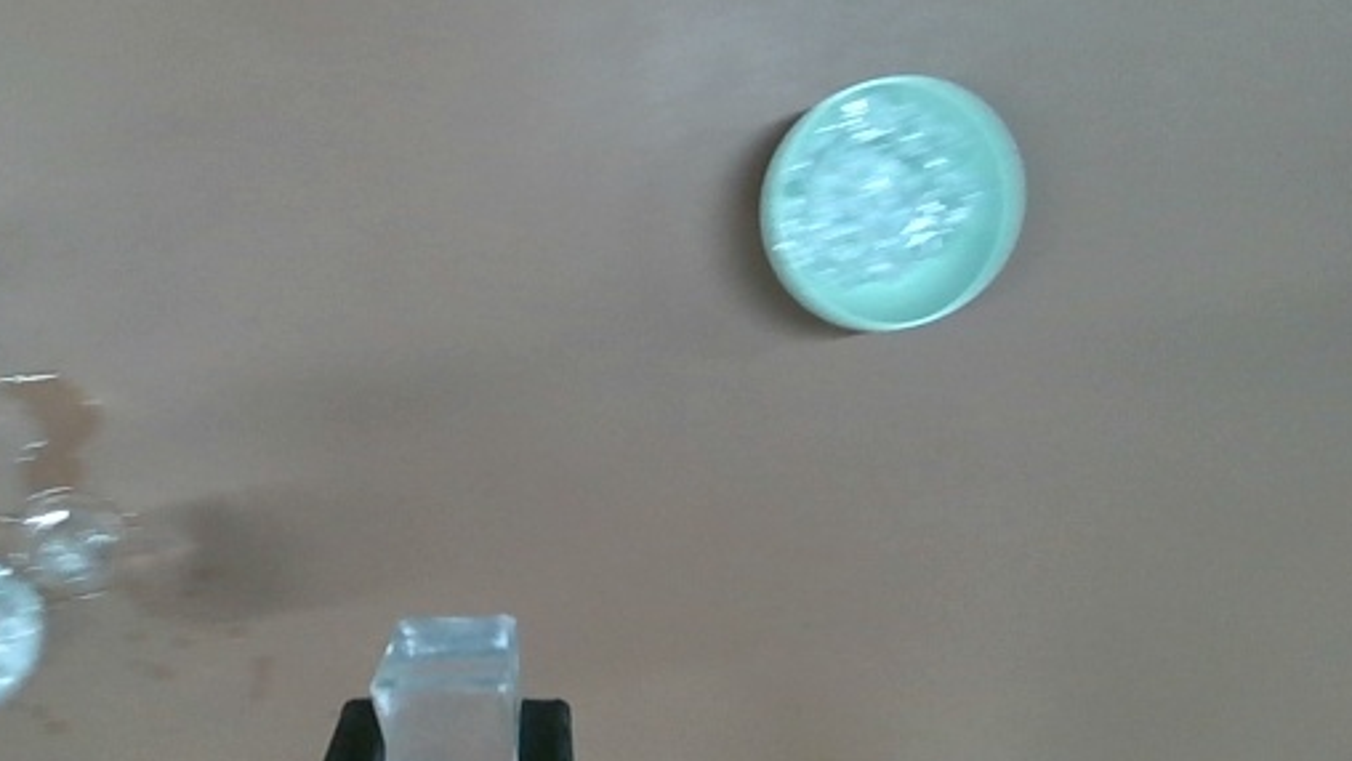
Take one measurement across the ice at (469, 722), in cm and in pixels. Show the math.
Actual span ≈ 2.0 cm
Endpoints: (383, 726), (518, 721)
Span in the image = √((518 − 383)² + (726 − 721)²) = 135 px
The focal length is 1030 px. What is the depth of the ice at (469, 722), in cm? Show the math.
Depth = focal length × actual span / span in the image = 1030 × 2.0 / 135 = 15.3 cm
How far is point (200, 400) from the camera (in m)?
0.622
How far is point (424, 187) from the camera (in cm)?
59.9
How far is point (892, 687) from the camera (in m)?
0.655
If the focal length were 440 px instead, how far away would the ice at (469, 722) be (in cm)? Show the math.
Depth = focal length × actual span / span in the image = 440 × 2.0 / 135 = 6.5 cm
